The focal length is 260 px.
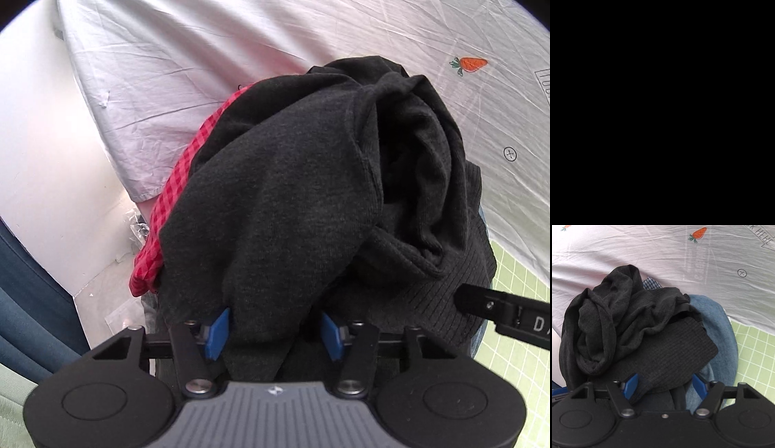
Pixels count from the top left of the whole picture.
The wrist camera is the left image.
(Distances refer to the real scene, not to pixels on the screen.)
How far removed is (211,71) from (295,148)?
288mm

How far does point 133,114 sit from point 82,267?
296 mm

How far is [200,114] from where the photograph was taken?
346 millimetres

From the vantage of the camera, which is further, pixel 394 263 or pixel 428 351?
pixel 394 263

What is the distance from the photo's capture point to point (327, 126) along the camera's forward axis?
132 millimetres

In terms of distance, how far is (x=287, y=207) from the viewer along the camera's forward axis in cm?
13.9

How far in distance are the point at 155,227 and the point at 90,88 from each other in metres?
0.208

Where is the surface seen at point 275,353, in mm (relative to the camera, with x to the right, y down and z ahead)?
(2, 58, 150)

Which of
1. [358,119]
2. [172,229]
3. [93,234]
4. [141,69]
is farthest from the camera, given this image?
[93,234]

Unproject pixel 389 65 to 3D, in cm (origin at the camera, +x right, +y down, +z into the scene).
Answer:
(11.4, -18.4, 18.7)

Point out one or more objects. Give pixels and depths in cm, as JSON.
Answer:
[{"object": "pale pink sheet", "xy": [206, 51], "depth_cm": 28.3}, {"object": "red checked garment", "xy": [171, 193], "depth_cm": 25.0}]

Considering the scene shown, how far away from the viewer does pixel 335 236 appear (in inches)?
5.06

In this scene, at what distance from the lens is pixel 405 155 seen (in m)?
0.126

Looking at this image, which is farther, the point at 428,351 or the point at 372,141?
the point at 372,141

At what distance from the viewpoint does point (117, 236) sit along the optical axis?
428 millimetres

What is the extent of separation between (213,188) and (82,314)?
407 millimetres

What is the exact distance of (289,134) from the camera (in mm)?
145

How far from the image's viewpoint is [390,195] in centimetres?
13.6
